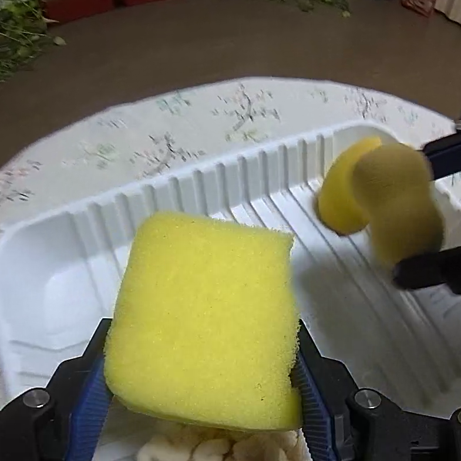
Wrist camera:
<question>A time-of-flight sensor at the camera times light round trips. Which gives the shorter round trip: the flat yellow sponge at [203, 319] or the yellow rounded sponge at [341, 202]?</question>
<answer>the flat yellow sponge</answer>
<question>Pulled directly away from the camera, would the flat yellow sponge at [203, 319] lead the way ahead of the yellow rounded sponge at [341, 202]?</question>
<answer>no</answer>
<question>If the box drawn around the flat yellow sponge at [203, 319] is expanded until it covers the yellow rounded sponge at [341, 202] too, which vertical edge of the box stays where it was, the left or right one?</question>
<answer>left</answer>
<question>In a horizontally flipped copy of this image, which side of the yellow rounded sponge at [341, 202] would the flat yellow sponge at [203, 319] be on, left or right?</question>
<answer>right</answer>
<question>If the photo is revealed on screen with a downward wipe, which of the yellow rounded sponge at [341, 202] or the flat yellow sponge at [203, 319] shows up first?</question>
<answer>the yellow rounded sponge</answer>
